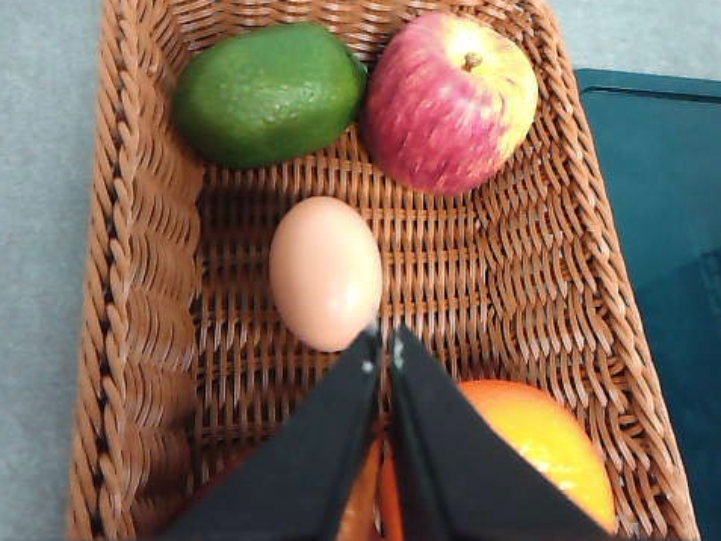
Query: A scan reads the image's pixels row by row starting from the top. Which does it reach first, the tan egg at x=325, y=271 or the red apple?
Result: the red apple
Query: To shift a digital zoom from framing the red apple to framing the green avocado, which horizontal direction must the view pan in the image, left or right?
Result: left
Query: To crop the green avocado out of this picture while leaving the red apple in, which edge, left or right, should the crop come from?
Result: left
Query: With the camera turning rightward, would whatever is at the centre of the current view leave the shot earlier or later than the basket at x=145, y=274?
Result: later
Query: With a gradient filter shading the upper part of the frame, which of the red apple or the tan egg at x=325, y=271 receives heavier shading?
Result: the red apple
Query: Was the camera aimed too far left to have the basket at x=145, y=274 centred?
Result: no
